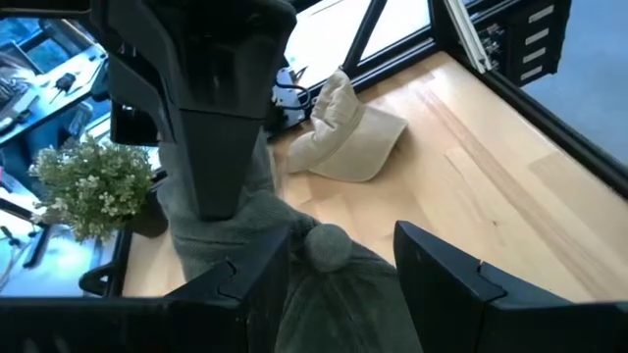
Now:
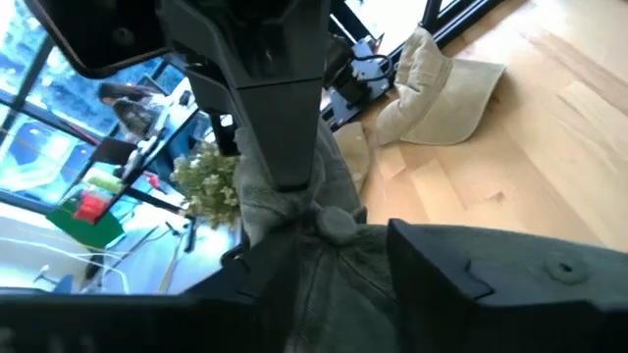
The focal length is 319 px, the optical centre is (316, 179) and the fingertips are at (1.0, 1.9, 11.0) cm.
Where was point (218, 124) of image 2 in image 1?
[118, 108]
